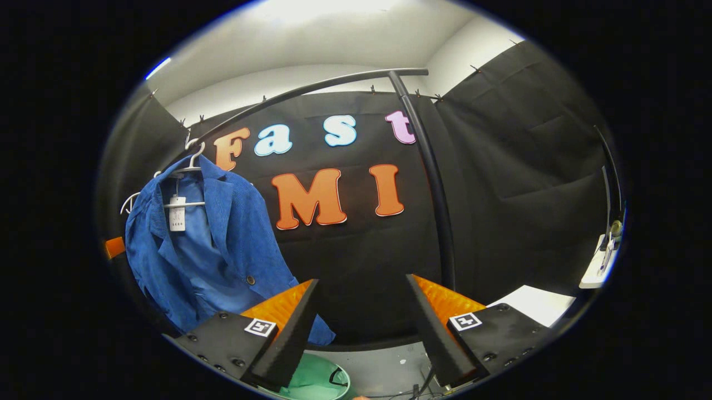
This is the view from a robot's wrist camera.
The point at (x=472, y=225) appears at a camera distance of 108 centimeters.
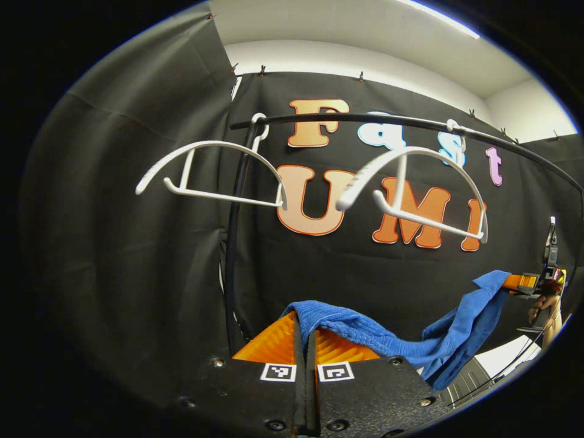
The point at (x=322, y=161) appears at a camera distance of 81 centimeters.
